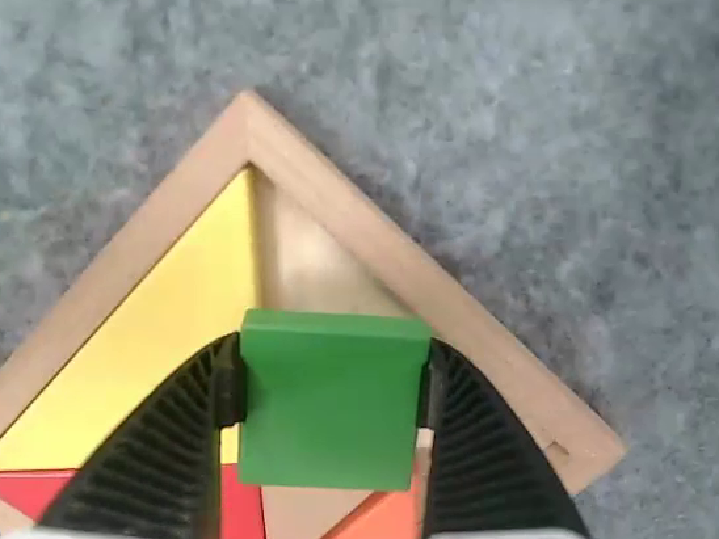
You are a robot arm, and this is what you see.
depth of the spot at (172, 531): 3 inches
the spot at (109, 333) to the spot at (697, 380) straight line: 6 inches
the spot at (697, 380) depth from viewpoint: 6 inches
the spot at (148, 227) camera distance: 5 inches
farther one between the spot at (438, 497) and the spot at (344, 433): the spot at (344, 433)
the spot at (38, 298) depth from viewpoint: 5 inches
